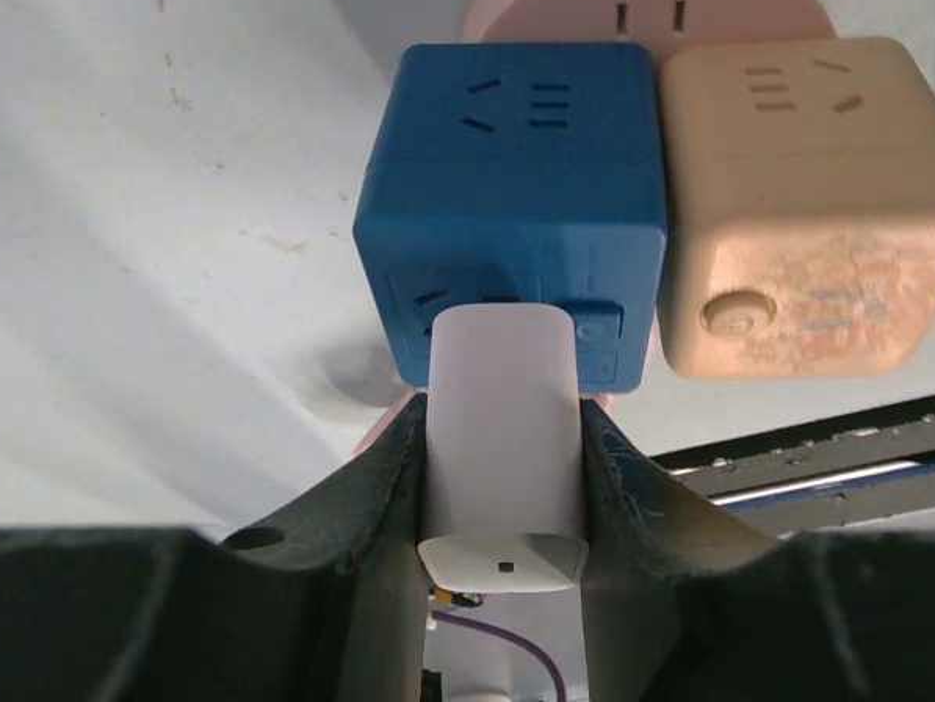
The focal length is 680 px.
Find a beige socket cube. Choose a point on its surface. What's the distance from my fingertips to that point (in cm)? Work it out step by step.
Where the fingertips would meet: pixel (507, 408), depth ≈ 14.9 cm
Beige socket cube: pixel (833, 201), depth ≈ 12.1 cm
Forward = object depth − fingertip depth = 12.1 − 14.9 = -2.8 cm
Right of the fingertips ≈ 5.9 cm
Down from the fingertips ≈ -4.0 cm
Straight-line distance = √(forward² + right² + down²) = √((-2.8)² + 5.9² + (-4.0)²) = 7.7 cm
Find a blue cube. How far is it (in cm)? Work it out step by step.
Position in the image: (511, 209)
Edges: (356, 218), (666, 218)
Span in pixels = 666 − 356 = 310 px
Physical span ≈ 5.7 cm
Distance from the camera = focal length × physical span / span in pixels = 680 × 5.7 / 310 = 12.5 cm
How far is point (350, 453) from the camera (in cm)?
34.9
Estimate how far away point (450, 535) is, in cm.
10.8
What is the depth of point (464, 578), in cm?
12.1
